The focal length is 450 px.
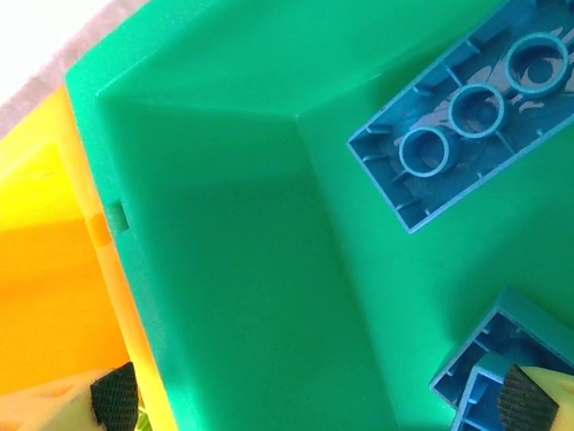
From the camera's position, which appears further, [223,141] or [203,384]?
[223,141]

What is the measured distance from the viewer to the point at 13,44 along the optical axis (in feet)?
0.846

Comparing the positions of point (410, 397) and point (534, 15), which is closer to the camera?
point (534, 15)

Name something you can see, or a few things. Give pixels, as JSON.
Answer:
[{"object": "upturned blue brick", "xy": [498, 94]}]

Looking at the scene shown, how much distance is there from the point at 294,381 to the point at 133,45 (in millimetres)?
94

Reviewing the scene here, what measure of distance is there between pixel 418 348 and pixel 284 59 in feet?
0.331

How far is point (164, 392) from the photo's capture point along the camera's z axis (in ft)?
0.356

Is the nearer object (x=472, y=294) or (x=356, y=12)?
(x=356, y=12)

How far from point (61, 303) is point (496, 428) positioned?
184mm

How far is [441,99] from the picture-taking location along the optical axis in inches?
4.76

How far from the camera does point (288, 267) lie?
13.8 centimetres

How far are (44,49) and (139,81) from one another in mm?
174

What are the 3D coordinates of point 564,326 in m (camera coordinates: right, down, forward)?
(0.076, 0.031, 0.118)

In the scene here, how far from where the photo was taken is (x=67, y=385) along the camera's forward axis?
3.31 inches

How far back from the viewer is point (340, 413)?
0.449ft

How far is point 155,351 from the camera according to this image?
104 millimetres

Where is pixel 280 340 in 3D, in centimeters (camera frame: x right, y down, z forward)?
(-0.2, 3.5, 12.7)

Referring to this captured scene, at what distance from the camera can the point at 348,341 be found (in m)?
0.149
